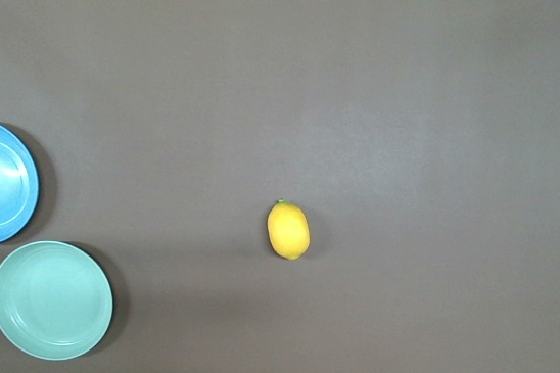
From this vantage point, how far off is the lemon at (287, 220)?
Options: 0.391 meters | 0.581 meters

0.581 meters

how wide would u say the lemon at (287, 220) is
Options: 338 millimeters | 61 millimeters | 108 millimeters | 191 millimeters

61 millimeters

